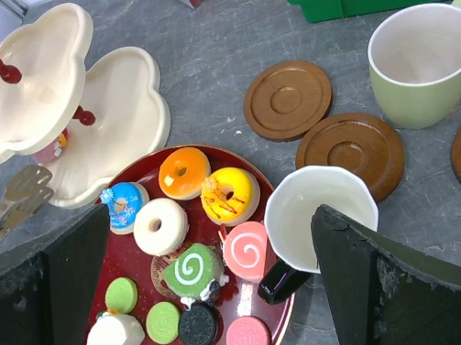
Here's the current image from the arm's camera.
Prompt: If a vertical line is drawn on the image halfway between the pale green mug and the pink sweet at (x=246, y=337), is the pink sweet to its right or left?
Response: left

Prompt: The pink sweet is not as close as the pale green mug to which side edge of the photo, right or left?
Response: right

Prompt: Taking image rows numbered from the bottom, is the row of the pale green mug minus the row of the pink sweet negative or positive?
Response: positive

